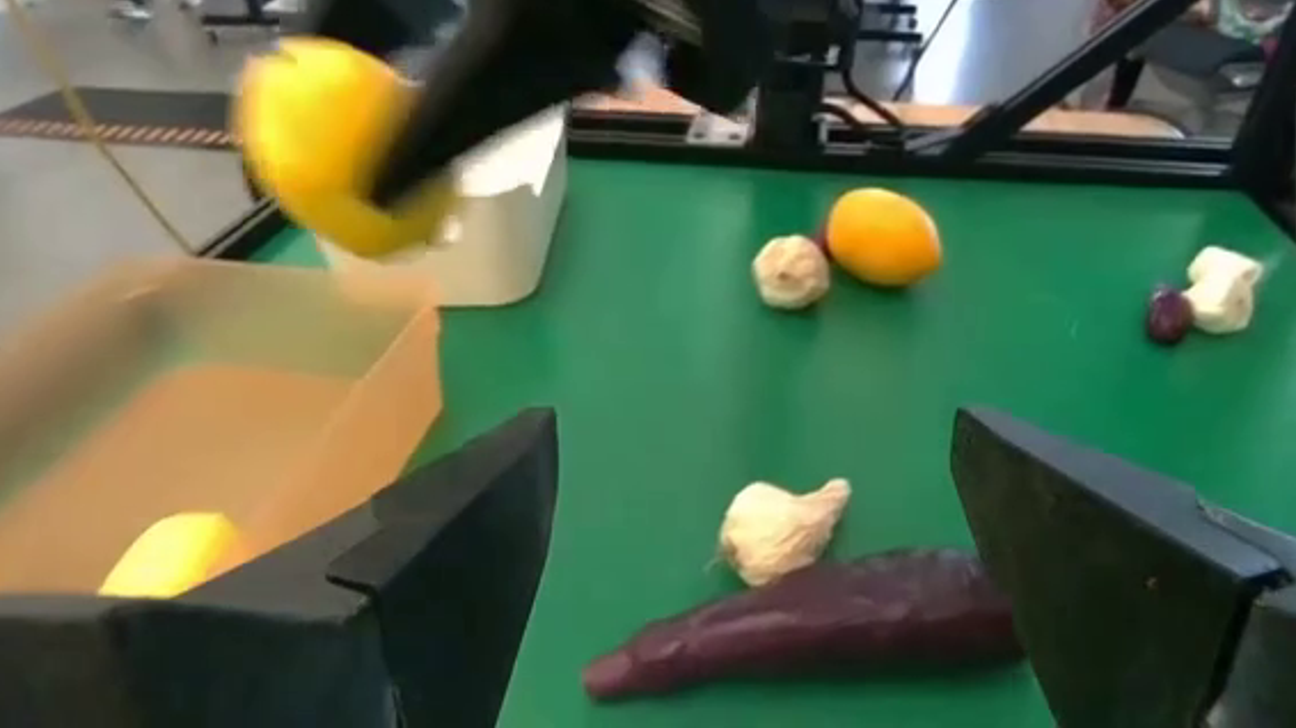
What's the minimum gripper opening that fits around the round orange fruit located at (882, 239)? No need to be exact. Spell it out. seven centimetres
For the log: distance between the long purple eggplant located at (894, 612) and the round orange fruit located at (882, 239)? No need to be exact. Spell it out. twenty-six centimetres
